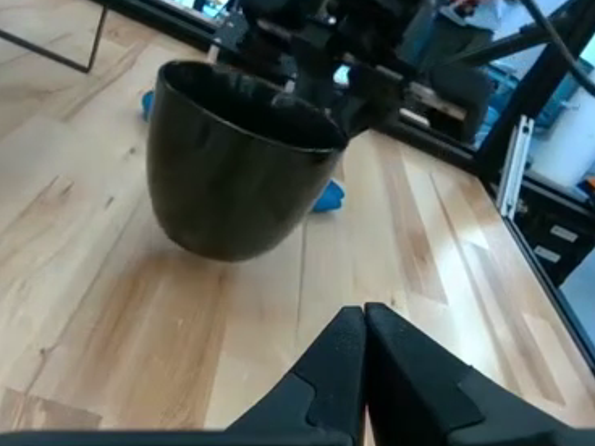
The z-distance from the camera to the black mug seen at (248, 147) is 26 cm.
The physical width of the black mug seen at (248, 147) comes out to 10 cm.
